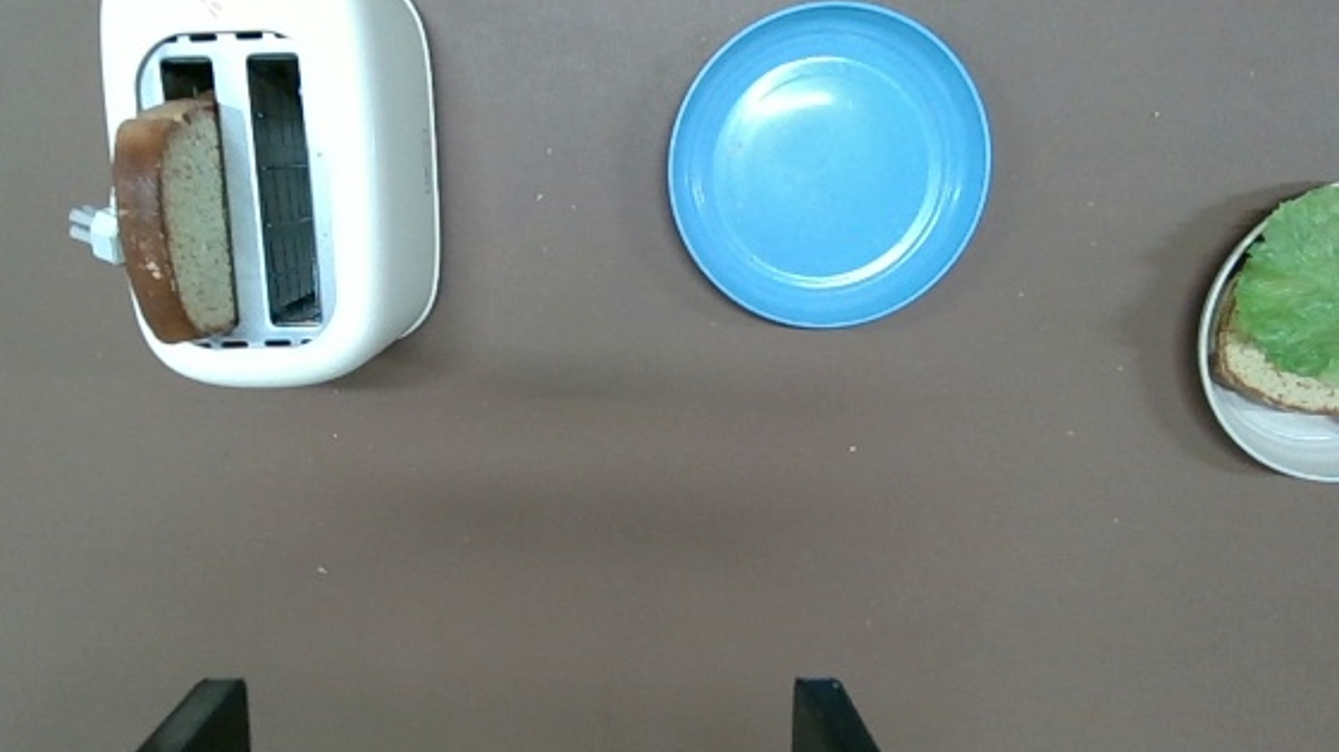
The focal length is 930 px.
Q: Would you mind estimating how wide the blue plate is?
A: 197 millimetres
Q: Depth reading at the toaster?
A: 424 millimetres
Q: Depth-wise, the blue plate or the bread slice @ <170, 161>: which comes first?
A: the bread slice
Q: So how far is the blue plate @ <831, 130> from the bread slice @ <170, 161>?
A: 386 millimetres
